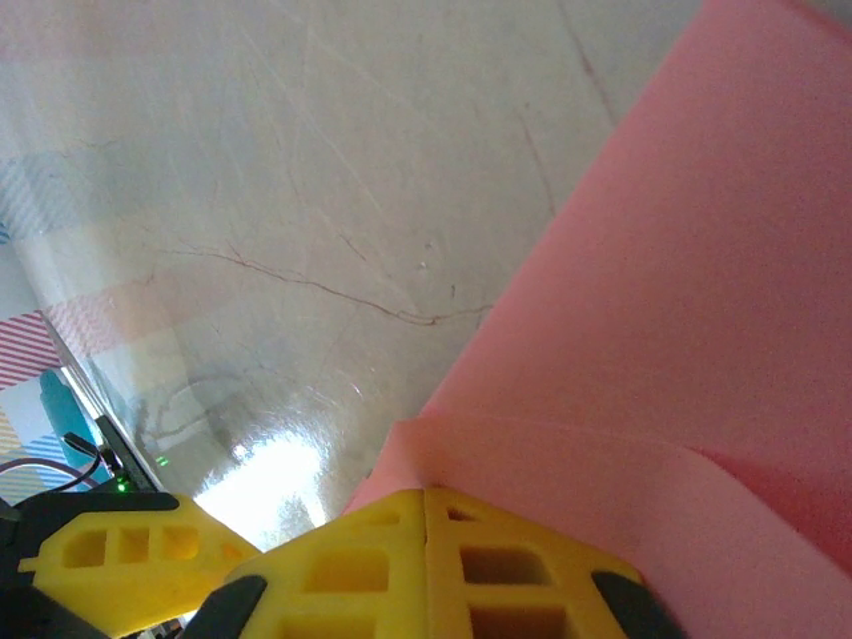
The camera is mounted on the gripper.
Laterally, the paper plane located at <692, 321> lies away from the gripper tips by 23 millimetres to the right.
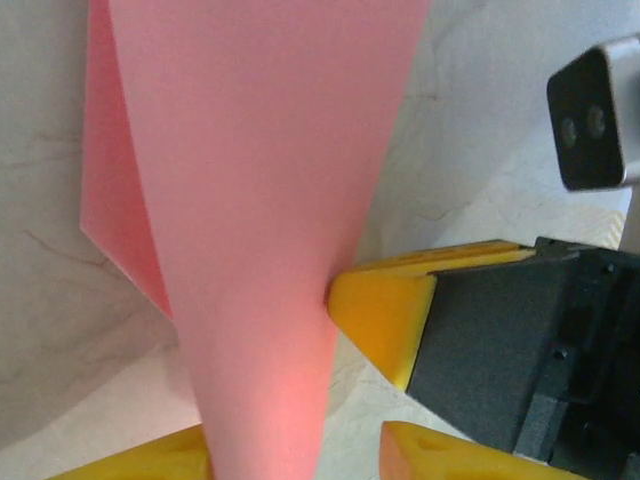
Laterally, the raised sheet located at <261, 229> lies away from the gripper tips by 11 millimetres to the left.
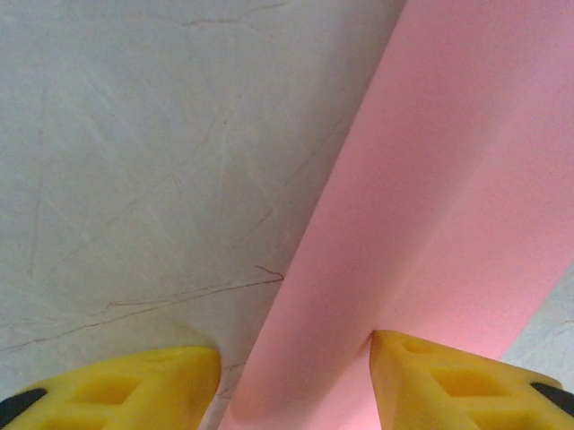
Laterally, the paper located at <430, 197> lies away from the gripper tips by 29 millimetres to the right.
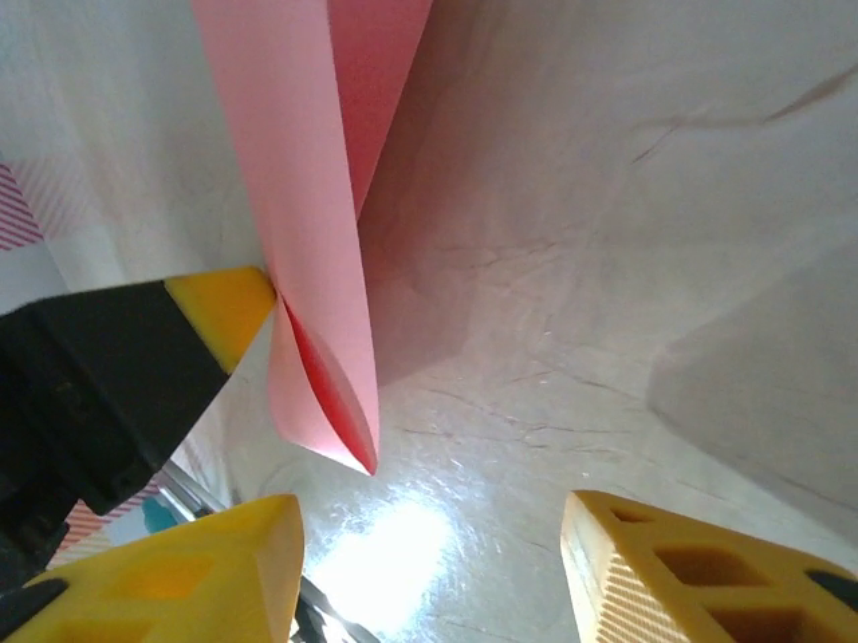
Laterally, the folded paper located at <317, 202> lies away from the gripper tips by 31 millimetres to the left.
